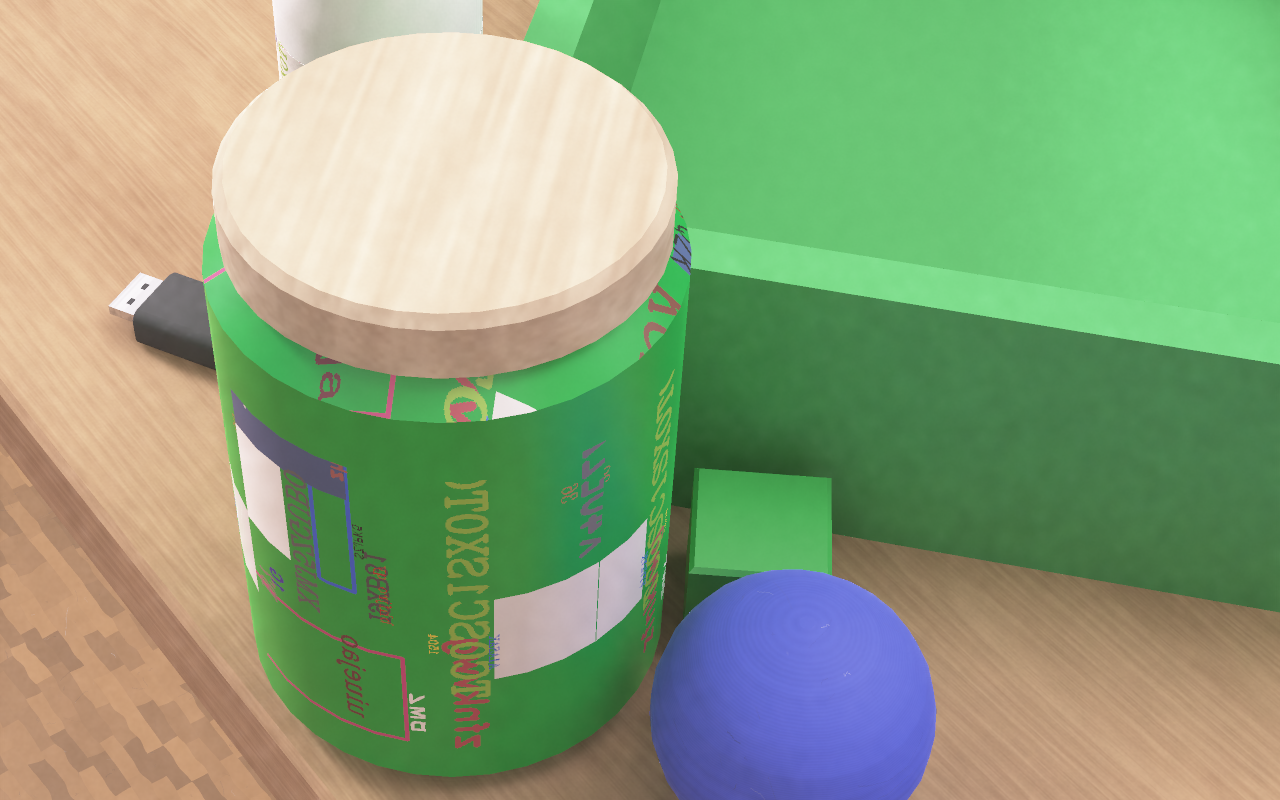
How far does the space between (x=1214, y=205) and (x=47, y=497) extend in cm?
32.1

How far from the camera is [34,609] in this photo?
1.268m

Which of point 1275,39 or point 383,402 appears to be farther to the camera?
point 1275,39

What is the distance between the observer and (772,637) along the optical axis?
1.262 ft

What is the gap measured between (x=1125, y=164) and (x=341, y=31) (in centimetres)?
23.1

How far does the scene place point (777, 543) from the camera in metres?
0.435

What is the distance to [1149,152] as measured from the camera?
580 millimetres

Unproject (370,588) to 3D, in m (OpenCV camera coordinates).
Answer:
(-0.050, 0.035, 0.379)

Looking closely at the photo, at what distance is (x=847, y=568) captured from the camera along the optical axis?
1.544 ft

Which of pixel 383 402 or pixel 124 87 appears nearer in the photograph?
pixel 383 402

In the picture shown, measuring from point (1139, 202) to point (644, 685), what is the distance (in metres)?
0.216

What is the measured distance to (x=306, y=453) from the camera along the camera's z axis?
14.13 inches

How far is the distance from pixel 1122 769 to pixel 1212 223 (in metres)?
0.186

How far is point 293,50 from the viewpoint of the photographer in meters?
0.486

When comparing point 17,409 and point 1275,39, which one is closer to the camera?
point 17,409

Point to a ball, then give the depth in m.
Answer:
(792, 695), 0.379 m

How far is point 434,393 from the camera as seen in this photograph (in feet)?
1.129

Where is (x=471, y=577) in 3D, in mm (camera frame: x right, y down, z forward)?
(-31, 33, 374)
